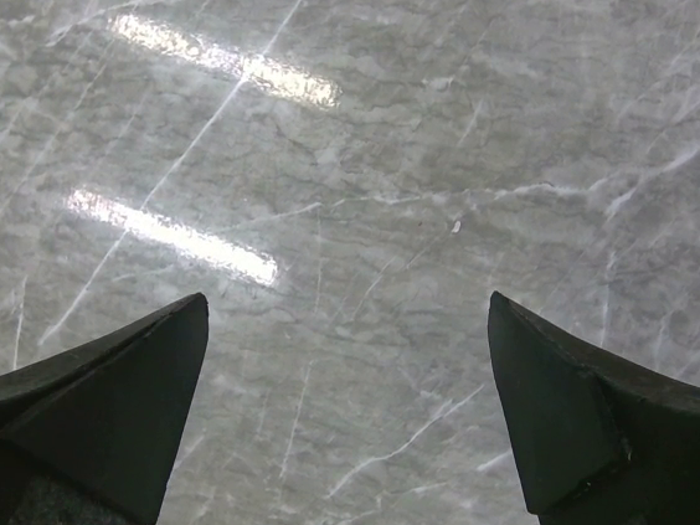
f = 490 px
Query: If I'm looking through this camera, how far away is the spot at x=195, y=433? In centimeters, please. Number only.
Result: 34.0
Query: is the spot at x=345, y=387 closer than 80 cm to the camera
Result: Yes.
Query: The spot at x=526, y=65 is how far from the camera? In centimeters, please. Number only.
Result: 26.6
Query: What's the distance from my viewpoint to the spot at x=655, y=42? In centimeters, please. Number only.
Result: 25.4
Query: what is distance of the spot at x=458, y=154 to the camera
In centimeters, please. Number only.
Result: 28.0
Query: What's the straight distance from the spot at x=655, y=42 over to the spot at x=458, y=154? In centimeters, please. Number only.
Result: 12.0
